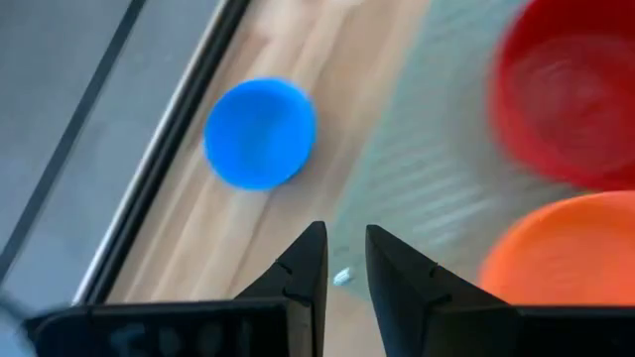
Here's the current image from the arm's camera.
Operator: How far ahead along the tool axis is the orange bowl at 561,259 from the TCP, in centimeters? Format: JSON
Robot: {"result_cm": 4.0}
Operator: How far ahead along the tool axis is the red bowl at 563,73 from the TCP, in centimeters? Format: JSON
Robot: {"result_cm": 11.7}
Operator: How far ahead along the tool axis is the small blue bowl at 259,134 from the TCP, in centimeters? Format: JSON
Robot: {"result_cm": 28.2}
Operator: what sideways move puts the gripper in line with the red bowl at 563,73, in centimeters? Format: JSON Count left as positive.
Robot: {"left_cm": -14.3}
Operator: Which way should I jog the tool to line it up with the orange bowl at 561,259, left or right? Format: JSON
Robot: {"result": "right"}
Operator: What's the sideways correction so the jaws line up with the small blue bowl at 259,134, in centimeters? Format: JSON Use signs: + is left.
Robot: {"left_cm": 8.3}
